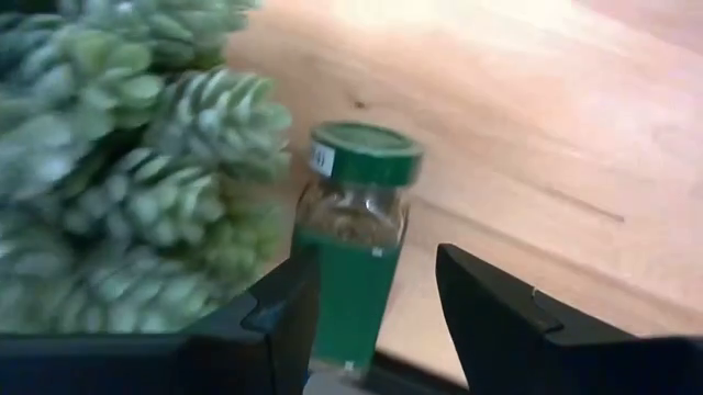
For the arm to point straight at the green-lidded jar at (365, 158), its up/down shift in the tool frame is 2.6cm up.
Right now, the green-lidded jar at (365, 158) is 3.5cm from the gripper tips.
